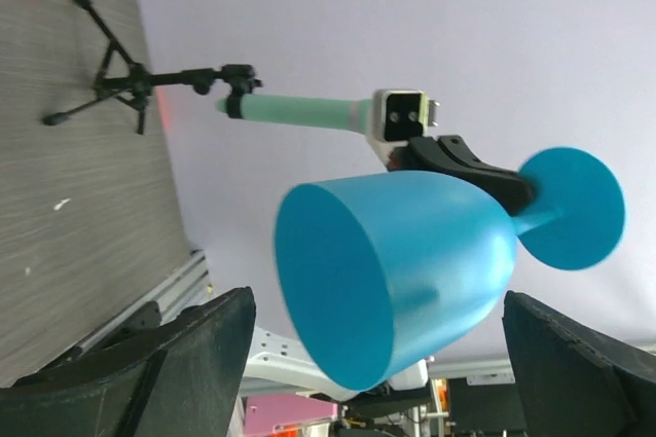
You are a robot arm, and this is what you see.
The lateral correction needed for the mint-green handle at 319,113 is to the left.
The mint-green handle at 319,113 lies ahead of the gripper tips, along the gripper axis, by 14.4 inches.
